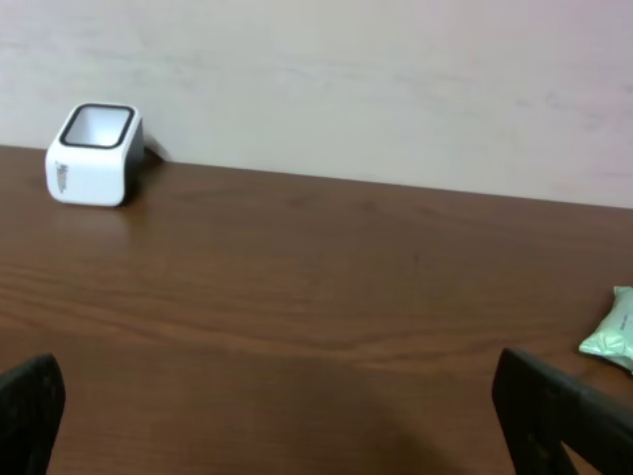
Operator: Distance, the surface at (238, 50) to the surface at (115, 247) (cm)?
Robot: 29.4
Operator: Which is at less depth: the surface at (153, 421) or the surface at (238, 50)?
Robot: surface at (153, 421)
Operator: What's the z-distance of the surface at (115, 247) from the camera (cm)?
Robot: 41.0
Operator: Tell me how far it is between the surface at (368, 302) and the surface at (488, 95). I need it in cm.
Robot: 35.0
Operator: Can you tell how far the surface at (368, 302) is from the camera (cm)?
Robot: 39.5
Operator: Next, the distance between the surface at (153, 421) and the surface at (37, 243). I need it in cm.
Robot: 24.5
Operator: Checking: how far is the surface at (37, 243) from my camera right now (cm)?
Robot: 39.6
